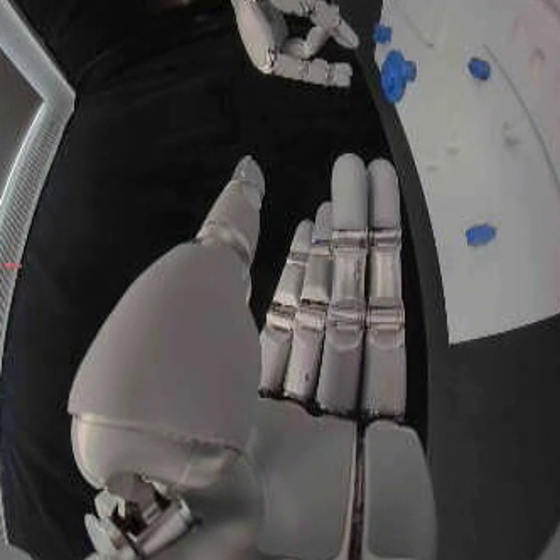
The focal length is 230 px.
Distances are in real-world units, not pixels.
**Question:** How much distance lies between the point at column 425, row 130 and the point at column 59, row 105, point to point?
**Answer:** 172.8 cm.

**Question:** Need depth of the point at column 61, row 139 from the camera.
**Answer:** 85.7 cm.

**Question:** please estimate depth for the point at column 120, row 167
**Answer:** 77.5 cm.

